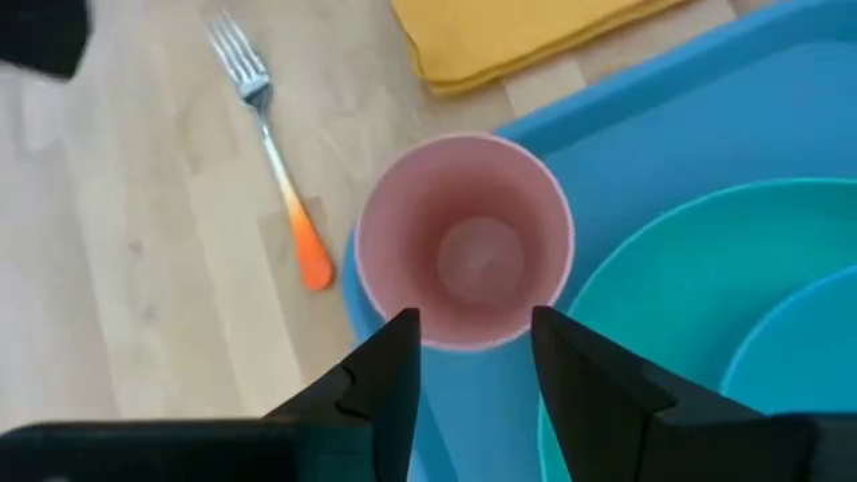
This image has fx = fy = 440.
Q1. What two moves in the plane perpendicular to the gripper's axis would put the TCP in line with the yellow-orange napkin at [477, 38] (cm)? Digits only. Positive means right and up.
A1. (1.6, 8.4)

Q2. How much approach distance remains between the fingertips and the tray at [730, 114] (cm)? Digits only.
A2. 15.6

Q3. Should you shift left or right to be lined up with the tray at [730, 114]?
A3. right

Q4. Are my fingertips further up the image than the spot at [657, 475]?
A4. Yes

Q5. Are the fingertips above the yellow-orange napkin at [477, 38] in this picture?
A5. No

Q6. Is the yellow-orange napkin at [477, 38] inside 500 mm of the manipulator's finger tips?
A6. Yes

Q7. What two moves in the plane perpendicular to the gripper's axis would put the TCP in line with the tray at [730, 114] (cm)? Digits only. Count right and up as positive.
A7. (15.7, 4.2)

